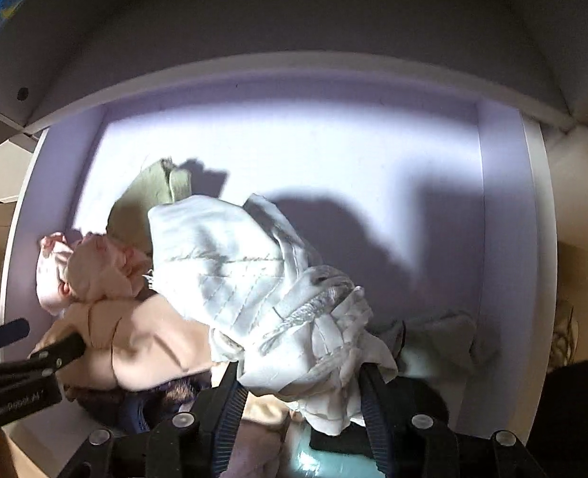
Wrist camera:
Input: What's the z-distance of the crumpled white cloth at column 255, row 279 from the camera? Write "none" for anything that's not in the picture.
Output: 10.8 centimetres
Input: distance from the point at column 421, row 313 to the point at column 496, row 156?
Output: 14.4 centimetres
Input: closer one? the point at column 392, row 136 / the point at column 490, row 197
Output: the point at column 490, row 197
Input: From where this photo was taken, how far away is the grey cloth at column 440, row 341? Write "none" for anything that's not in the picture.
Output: 17.6 centimetres
